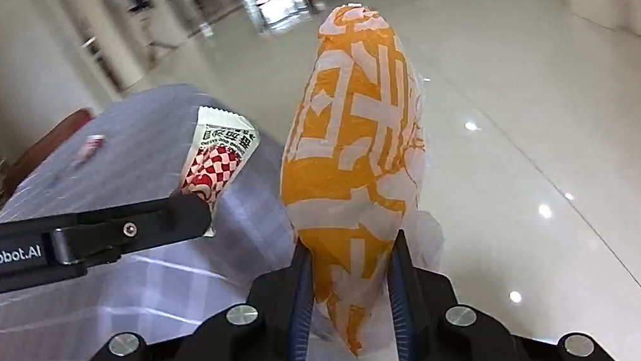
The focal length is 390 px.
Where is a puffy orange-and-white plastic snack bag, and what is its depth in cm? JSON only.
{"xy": [357, 172], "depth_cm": 12.0}
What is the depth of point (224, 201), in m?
0.305
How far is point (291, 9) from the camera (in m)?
3.168
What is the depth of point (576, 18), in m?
1.461
